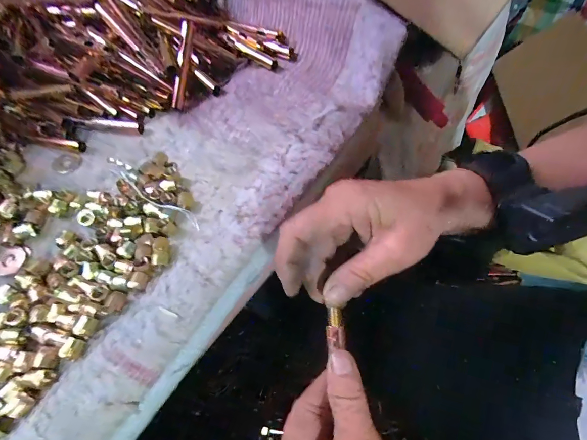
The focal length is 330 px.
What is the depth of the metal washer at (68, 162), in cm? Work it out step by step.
Edges: (51, 165), (82, 161)
Real size ≈ 2.9 cm
Size in the image = √((82 - 51)² + (165 - 161)²) = 31 px
Depth = focal length × real size / size in the image = 330 × 2.9 / 31 = 30.9 cm
